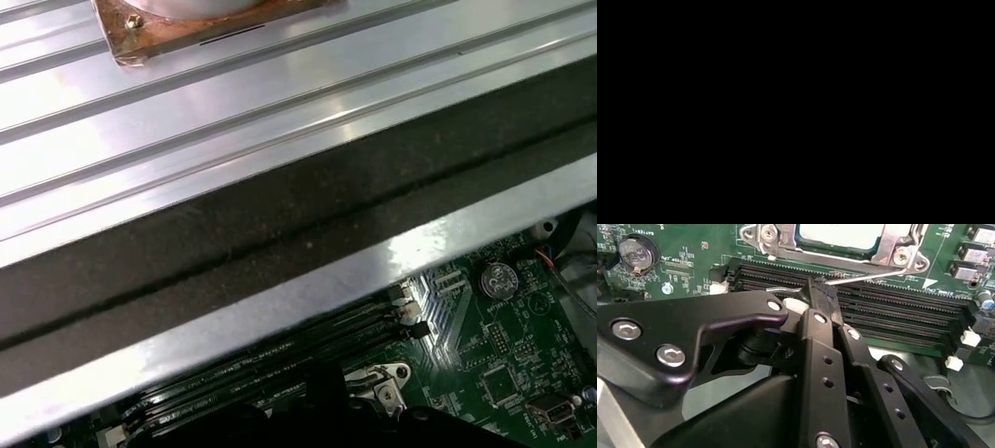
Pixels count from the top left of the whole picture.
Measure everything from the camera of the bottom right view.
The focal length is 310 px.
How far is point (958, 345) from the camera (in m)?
0.173
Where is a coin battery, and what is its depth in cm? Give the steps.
Position in the image: (637, 253)
Edge pixels: (629, 234), (647, 271)
Span in pixels = √((647 - 629)² + (271 - 234)²) = 41 px
Actual span ≈ 2.3 cm
Distance from the camera = focal length · actual span / span in pixels = 310 · 2.3 / 41 = 17.4 cm
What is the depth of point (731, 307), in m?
0.103
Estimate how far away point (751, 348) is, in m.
0.112
